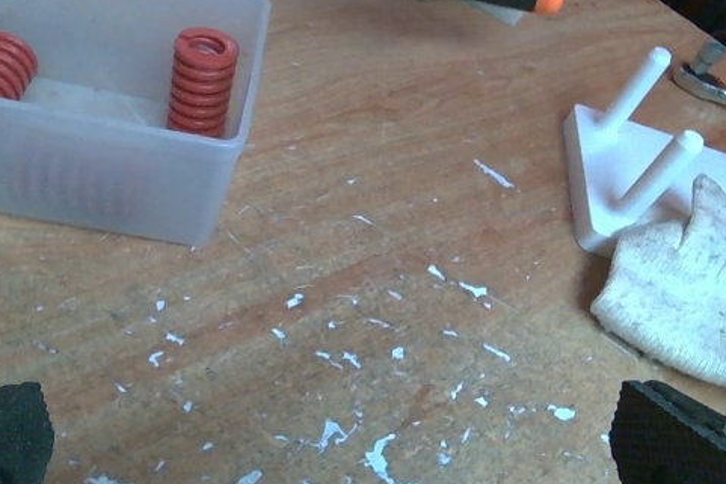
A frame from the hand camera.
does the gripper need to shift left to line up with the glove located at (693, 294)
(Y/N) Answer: N.
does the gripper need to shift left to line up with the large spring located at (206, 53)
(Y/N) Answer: Y.
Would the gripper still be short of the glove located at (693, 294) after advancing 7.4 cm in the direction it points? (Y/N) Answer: Y.
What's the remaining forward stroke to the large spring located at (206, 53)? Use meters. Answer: 0.210 m.
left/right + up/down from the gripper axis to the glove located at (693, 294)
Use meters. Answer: 0.180 m to the right, 0.094 m down.
